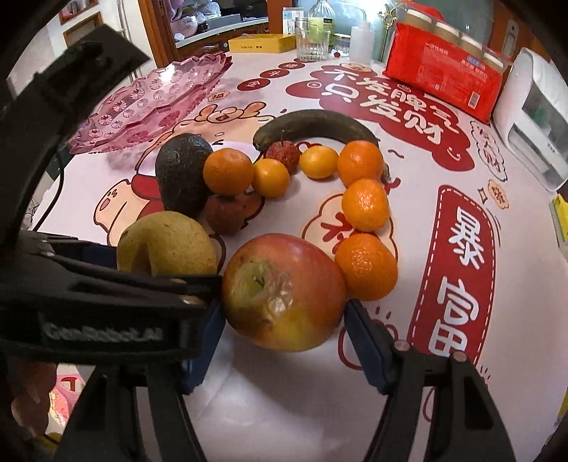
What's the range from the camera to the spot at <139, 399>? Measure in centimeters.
11 centimeters.
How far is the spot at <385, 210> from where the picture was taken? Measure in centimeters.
14 centimeters.
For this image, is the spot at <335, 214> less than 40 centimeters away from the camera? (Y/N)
Y.
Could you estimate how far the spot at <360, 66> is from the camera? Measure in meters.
0.37 meters.
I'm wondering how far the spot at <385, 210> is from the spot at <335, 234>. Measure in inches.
2 inches.
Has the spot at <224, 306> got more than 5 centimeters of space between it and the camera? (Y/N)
Y.
